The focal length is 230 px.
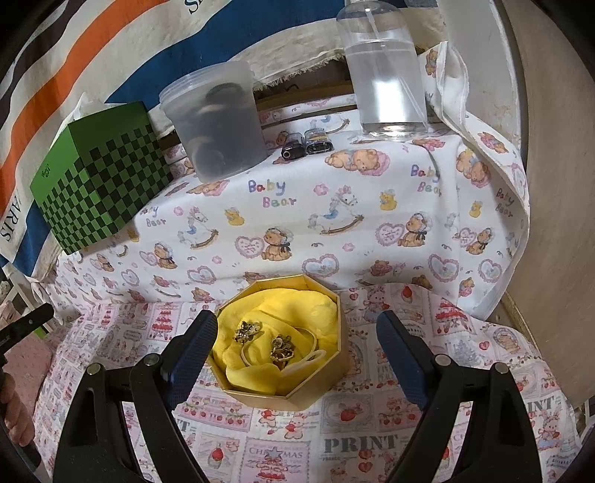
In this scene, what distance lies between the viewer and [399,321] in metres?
0.09

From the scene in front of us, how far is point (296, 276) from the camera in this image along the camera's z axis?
221 millimetres

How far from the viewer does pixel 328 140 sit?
0.606 feet

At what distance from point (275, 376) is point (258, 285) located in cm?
10.8

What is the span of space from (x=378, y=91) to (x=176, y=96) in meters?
0.18

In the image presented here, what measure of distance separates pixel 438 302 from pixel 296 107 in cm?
27.3

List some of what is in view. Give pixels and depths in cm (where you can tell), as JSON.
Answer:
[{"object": "clear bottle", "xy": [387, 71]}, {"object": "wall", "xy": [558, 223]}, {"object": "pale ring", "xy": [317, 339]}, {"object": "translucent tub", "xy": [219, 119], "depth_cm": 16.7}]

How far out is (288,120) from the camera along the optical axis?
24.6cm

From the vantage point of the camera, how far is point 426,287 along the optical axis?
0.22 meters

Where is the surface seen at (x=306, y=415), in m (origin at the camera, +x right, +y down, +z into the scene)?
(0.007, 0.129, 0.145)

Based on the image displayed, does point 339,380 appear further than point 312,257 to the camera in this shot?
No

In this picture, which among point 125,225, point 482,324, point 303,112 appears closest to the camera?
point 482,324

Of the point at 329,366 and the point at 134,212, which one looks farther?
the point at 134,212

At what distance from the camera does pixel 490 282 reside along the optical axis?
0.21 m

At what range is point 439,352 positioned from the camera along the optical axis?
0.546 ft

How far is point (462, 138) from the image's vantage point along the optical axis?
5.57 inches

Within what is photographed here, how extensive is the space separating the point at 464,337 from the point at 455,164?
15.7 centimetres

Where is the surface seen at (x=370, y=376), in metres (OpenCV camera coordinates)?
(0.060, 0.104, 0.161)
